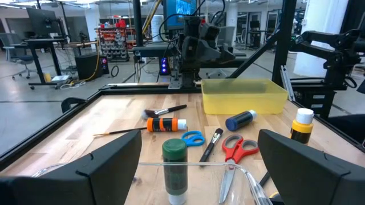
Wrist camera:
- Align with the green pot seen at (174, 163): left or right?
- Left
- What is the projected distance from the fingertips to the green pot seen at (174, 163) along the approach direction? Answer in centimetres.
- Around 10.6 cm
